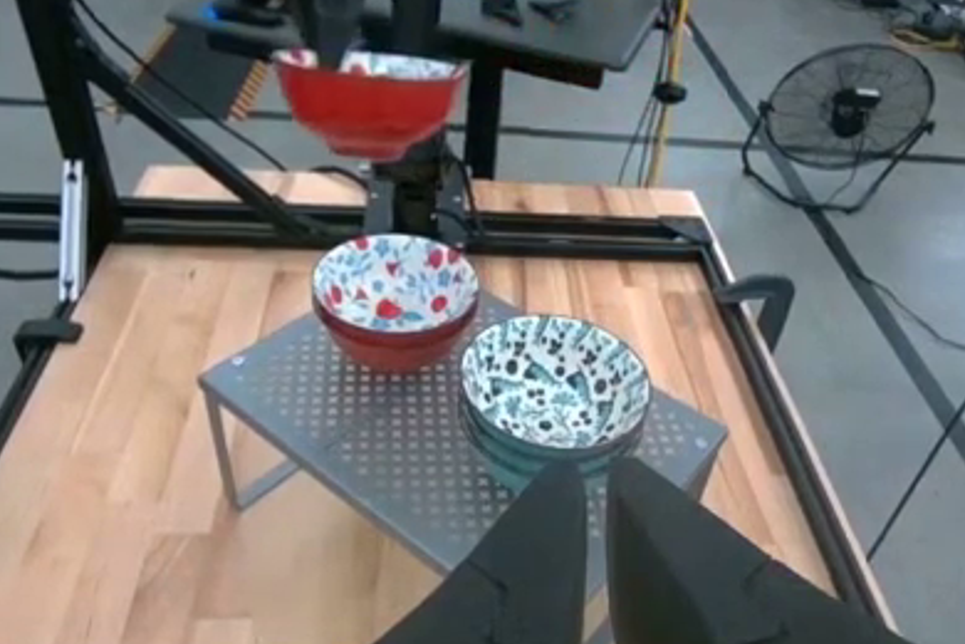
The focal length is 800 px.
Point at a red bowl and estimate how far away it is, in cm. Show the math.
Position in the image: (372, 105)
Edge pixels: (286, 99), (447, 113)
Span in the image = √((447 − 286)² + (113 − 99)²) = 162 px
Real span ≈ 9.7 cm
Distance from the camera = focal length × real span / span in the image = 800 × 9.7 / 162 = 47.9 cm
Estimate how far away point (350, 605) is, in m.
0.61
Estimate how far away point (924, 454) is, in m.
1.98
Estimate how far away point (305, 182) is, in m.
1.06
